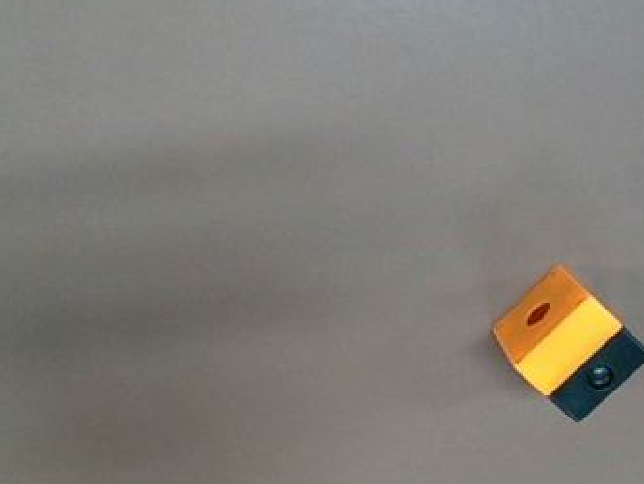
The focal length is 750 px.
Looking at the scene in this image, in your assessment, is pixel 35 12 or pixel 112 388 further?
pixel 112 388

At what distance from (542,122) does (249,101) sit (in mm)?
209

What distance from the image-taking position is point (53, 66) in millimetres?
525

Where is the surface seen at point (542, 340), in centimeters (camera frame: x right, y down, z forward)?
(14.8, 6.6, 49.7)

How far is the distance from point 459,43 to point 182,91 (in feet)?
0.644

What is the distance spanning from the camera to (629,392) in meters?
0.584

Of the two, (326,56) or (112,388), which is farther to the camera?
(112,388)

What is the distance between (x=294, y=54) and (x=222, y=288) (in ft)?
0.588

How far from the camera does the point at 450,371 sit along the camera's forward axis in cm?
58.1

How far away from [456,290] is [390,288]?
0.050 m

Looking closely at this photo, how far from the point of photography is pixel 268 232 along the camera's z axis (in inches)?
21.79

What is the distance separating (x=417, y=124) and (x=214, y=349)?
23.0 cm

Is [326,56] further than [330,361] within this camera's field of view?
No

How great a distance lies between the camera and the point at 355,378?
0.584 meters

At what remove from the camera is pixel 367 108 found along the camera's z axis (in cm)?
53.0

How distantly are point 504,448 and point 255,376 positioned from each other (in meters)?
0.210

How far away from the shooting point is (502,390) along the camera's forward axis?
0.585m

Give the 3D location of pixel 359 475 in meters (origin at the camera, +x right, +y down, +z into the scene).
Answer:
(0.031, 0.191, 0.606)

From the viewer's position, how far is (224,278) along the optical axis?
22.18 inches

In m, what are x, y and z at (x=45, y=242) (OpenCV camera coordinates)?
(-0.205, 0.000, 0.558)

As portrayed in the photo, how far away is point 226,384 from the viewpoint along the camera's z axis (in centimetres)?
58.6
